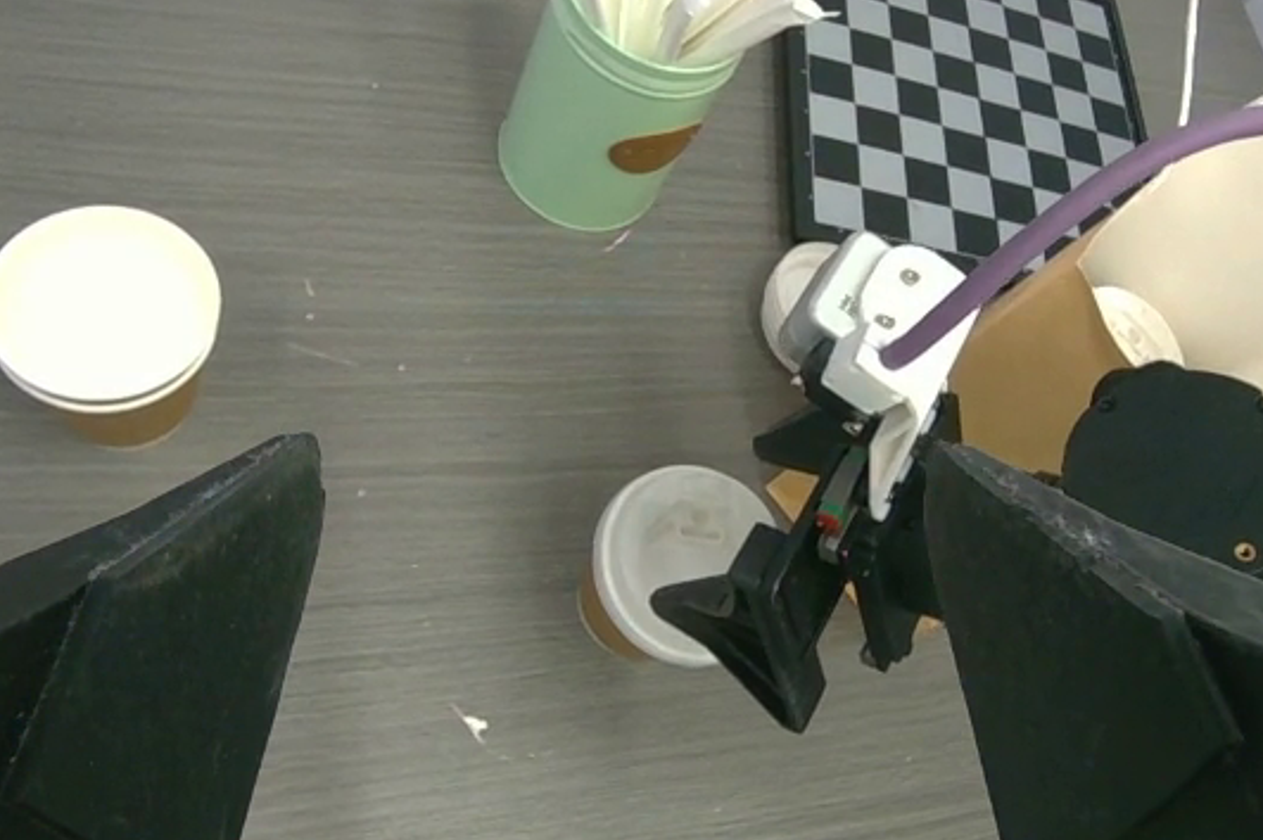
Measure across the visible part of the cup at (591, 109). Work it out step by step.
Actual size: about 9.8 cm
Edges: (523, 68), (675, 160)
Size in the image = sqrt((675 - 523)^2 + (160 - 68)^2) = 178 px
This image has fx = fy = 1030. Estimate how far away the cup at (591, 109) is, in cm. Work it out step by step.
Distance = focal length * actual size / size in the image = 1030 * 9.8 / 178 = 56.7 cm
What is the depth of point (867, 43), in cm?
75.7
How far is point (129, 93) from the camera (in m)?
0.57
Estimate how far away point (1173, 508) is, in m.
0.24
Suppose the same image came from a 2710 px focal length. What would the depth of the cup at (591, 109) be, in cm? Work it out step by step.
Distance = focal length * actual size / size in the image = 2710 * 9.8 / 178 = 149.2 cm
